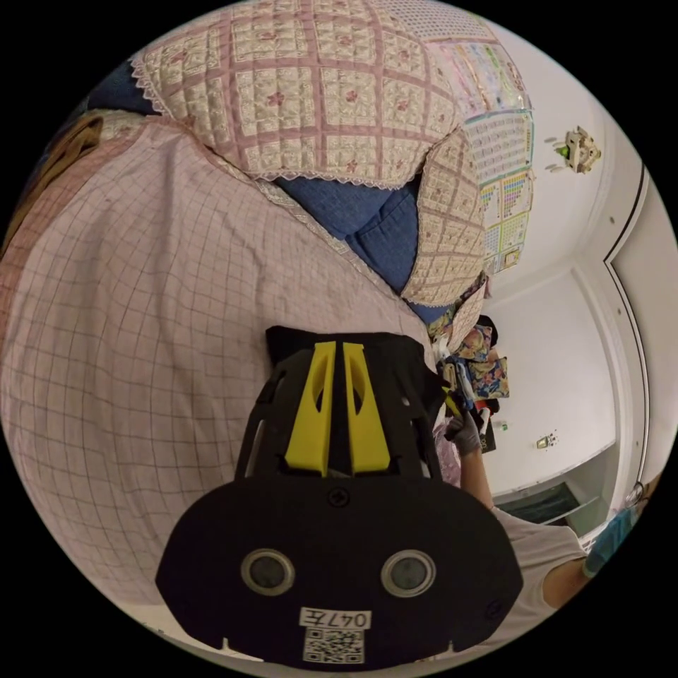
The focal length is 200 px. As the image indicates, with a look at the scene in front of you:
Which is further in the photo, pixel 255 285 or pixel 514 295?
pixel 514 295

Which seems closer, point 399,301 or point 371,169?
point 371,169

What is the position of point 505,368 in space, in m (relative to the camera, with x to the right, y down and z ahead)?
(2.270, 0.326, 2.167)

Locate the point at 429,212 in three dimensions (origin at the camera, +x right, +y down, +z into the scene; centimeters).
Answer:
(35.1, -51.7, 63.4)

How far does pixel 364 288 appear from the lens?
629mm

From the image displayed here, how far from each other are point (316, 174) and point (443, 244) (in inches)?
26.88

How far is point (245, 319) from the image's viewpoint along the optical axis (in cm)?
23.5

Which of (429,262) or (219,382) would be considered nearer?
(219,382)

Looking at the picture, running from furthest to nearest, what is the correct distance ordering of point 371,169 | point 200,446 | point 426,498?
point 371,169 > point 200,446 > point 426,498

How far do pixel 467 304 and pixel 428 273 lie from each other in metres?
0.955

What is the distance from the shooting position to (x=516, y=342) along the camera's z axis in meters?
2.233

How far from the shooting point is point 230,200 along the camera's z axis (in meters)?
0.254

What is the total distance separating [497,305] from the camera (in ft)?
7.948

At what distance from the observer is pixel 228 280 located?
8.91 inches

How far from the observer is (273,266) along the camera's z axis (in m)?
0.305

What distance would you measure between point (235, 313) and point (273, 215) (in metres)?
0.263

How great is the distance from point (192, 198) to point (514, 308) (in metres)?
3.485

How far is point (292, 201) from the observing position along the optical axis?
1.499 ft

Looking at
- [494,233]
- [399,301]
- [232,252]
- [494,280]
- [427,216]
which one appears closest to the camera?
[232,252]

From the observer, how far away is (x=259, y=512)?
0.136 feet

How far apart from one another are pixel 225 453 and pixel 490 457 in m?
3.691

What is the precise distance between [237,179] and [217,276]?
27.3 cm

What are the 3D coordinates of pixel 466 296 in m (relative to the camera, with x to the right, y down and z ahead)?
(1.085, -0.415, 1.482)
